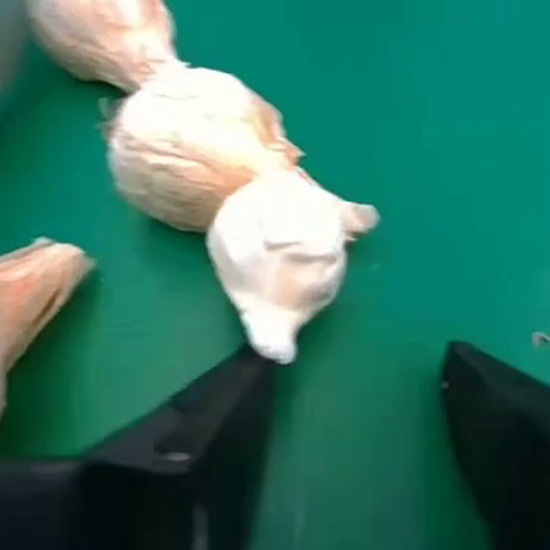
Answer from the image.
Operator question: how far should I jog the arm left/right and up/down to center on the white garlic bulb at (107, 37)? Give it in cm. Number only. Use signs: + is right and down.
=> -7.2, -7.5
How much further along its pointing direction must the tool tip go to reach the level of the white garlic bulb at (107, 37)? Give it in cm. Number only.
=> 7.4
